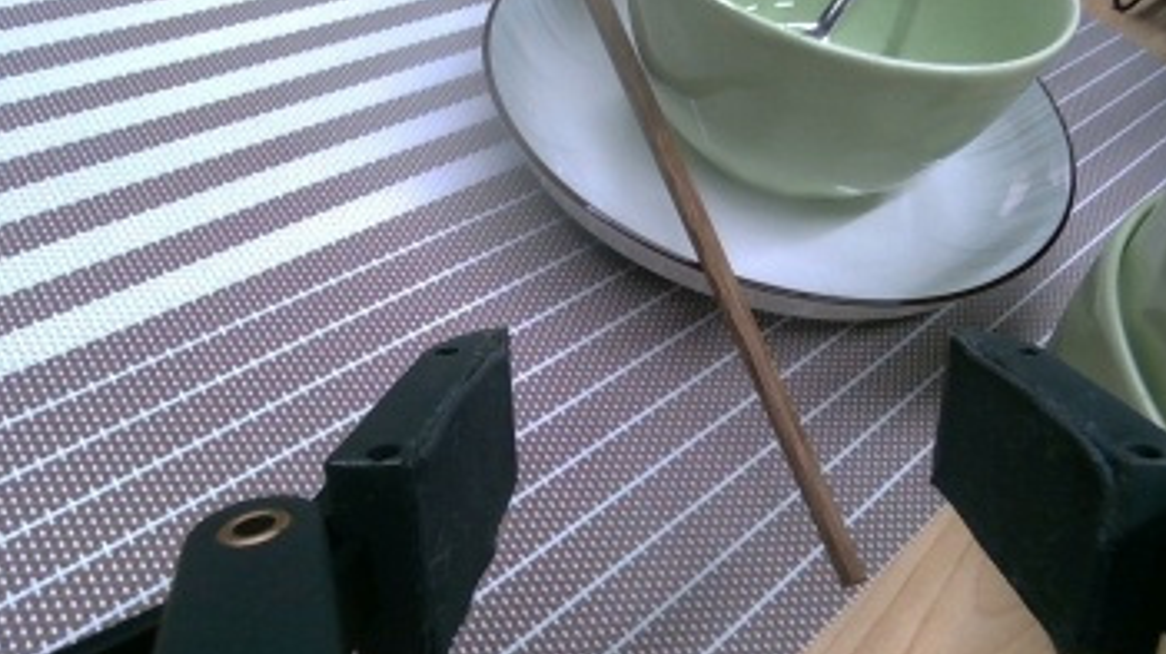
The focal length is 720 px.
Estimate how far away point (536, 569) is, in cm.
15.3
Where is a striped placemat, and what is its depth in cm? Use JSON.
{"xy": [254, 214], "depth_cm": 19.3}
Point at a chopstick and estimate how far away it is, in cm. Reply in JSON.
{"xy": [666, 147], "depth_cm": 17.9}
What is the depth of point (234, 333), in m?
0.17
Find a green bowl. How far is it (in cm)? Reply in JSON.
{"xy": [822, 117], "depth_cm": 16.9}
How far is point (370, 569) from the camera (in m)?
0.07
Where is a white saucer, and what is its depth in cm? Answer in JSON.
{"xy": [878, 257], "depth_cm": 21.2}
